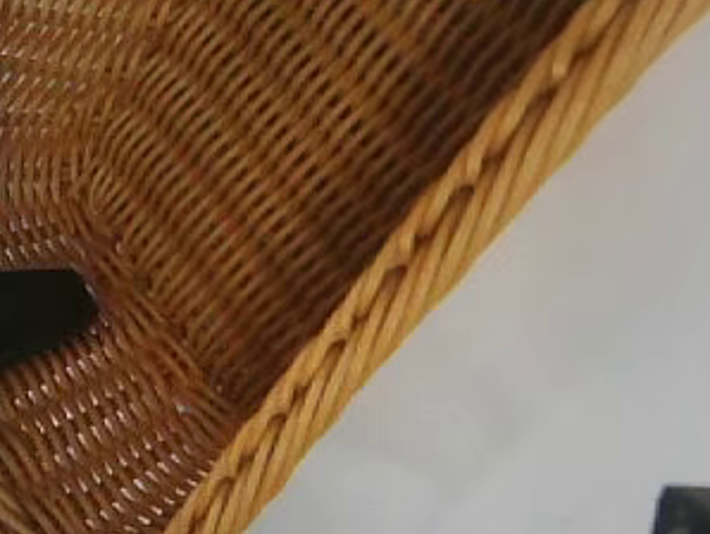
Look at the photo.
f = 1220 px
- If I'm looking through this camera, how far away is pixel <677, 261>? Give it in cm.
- Approx. 29.2 cm
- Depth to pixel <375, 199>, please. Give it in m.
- Approx. 0.335 m
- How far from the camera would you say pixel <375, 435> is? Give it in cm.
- Approx. 35.7 cm
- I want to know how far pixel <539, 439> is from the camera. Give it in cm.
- Approx. 32.1 cm
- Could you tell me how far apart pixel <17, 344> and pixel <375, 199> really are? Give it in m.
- Approx. 0.109 m
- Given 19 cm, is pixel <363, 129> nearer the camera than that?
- No
